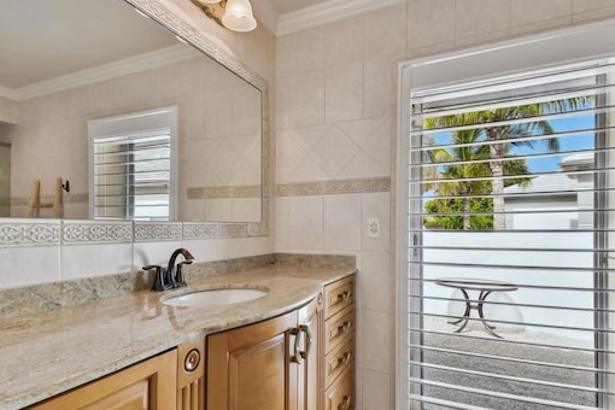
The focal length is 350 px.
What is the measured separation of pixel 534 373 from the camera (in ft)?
5.36

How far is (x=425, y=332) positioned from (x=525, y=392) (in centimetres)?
58

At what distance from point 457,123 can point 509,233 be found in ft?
1.95

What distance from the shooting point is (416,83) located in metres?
1.84

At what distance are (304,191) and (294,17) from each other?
1.09 m

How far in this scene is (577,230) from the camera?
4.96ft

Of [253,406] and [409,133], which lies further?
[409,133]

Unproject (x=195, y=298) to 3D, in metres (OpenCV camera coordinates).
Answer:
(-0.46, 0.38, 1.44)

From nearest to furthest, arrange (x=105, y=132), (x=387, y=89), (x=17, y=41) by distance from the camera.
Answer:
(x=17, y=41) → (x=105, y=132) → (x=387, y=89)

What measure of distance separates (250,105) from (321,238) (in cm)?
88

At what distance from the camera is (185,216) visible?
1577mm

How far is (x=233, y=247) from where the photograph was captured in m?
1.87

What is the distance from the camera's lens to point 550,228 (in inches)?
63.0

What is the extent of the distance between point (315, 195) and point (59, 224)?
52.1 inches

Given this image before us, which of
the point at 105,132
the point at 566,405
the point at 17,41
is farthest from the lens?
the point at 566,405

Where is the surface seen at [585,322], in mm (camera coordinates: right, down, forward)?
(1212, 511, 1539)

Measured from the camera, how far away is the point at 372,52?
6.54 feet

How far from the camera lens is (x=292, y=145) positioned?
2193 mm

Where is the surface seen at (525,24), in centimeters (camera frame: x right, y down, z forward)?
(105, -87, 167)

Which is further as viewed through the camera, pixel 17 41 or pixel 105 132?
pixel 105 132

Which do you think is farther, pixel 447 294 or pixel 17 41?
pixel 447 294

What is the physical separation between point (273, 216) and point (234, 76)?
2.83ft

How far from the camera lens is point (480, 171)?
172 centimetres
